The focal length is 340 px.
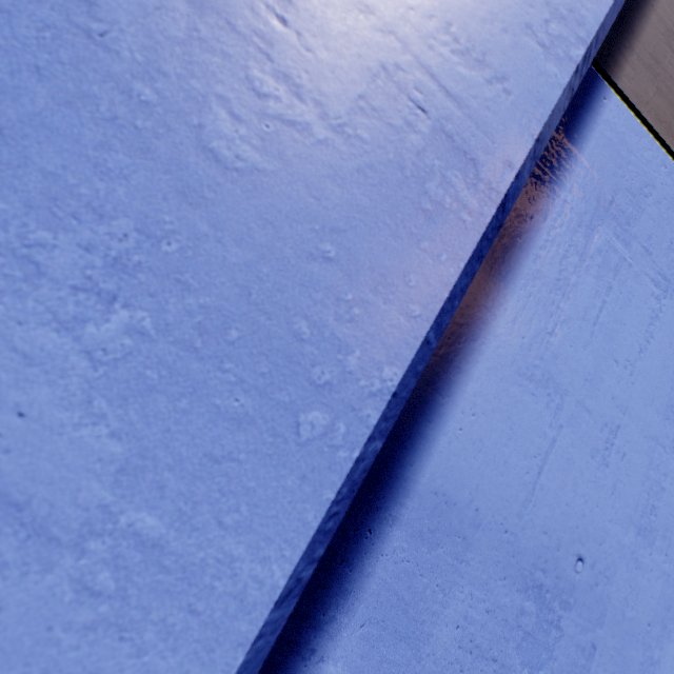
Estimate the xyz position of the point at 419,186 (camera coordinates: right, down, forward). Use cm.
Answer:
(12, -22, 50)

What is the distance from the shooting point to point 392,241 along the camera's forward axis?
1.55ft

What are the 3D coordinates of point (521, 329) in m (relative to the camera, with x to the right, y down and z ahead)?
(0.65, -0.03, 1.18)

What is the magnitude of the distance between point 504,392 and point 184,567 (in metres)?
1.06

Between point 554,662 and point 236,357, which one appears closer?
point 236,357

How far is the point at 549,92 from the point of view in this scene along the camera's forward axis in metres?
0.60

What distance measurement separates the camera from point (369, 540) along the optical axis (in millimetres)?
934

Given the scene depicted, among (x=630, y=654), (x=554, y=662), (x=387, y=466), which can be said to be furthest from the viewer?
(x=630, y=654)

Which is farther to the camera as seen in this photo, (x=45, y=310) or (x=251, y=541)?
(x=251, y=541)

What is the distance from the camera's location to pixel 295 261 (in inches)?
16.7

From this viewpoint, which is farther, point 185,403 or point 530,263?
point 530,263

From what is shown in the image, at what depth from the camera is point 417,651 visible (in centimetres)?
95

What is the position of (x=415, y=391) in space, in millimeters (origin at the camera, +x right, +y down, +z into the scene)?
(238, 165, 1024)

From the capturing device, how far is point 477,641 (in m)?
1.01

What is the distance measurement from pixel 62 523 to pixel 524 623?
135 centimetres

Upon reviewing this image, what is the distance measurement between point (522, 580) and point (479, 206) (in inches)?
46.9

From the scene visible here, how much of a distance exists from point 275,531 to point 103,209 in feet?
1.32

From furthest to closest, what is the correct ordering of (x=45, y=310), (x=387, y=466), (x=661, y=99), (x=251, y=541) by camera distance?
(x=661, y=99) > (x=387, y=466) > (x=251, y=541) > (x=45, y=310)

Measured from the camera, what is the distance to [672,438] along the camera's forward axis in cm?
138

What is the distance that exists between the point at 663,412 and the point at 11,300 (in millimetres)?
1988

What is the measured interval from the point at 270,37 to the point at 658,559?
1.99m

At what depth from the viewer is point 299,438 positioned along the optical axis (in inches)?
15.9

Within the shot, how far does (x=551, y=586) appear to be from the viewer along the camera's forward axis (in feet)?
3.66
